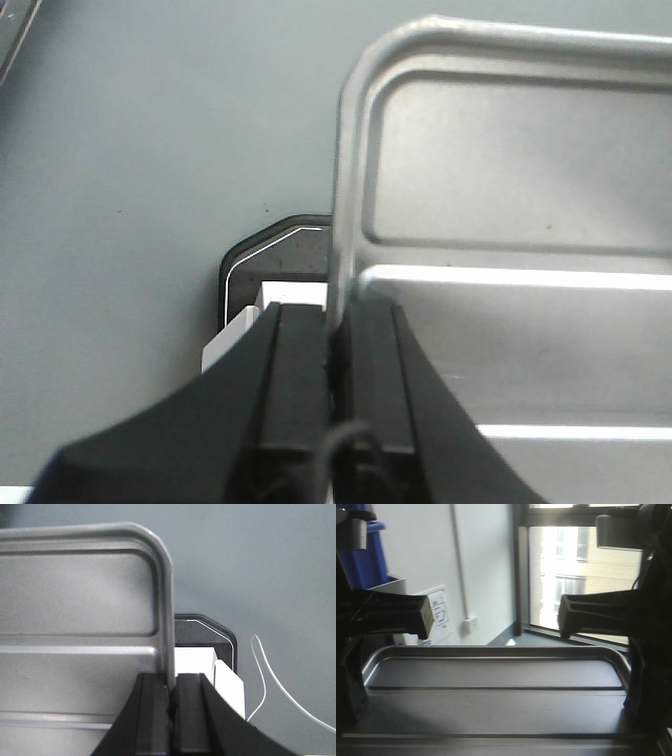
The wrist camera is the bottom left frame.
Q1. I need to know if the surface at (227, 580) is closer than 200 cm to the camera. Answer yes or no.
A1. yes

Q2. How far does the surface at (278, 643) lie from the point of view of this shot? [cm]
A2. 92.5 cm

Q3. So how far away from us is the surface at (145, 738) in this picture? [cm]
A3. 7.4 cm

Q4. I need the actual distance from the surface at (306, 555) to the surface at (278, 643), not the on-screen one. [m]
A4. 0.315 m

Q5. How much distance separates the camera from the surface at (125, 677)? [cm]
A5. 11.9 cm

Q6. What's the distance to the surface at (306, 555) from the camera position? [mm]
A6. 884 mm

